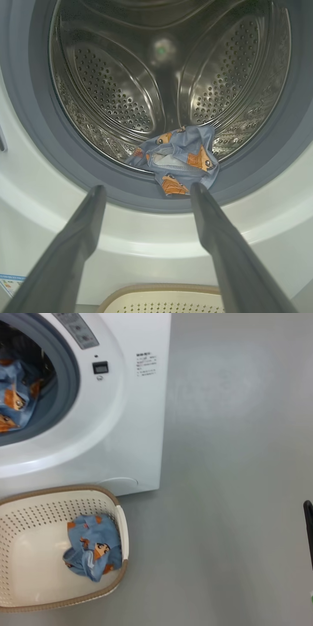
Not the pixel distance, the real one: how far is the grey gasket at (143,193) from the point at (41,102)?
16.9 cm

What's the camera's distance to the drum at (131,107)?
58.7 cm

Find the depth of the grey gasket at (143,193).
29.8 cm

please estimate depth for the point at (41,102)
22.9 cm

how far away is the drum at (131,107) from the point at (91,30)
20.1 cm

